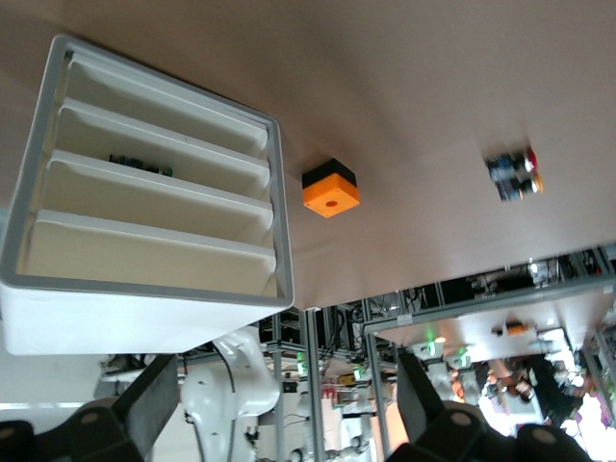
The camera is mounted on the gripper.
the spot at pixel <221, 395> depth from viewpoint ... 0.814 m
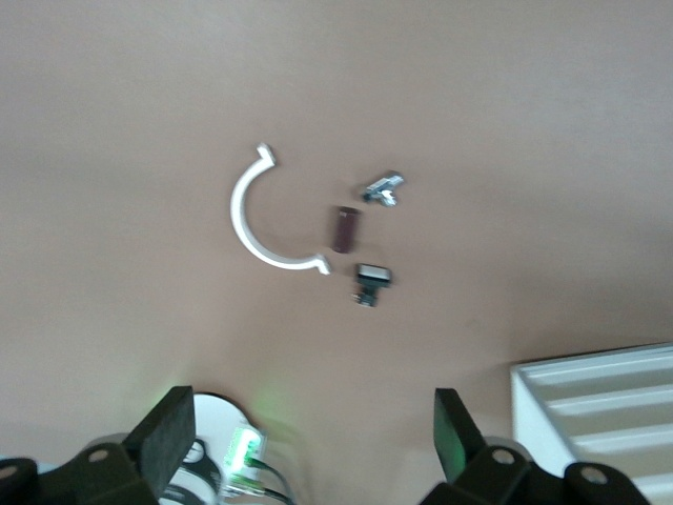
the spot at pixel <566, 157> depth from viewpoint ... 0.544 m
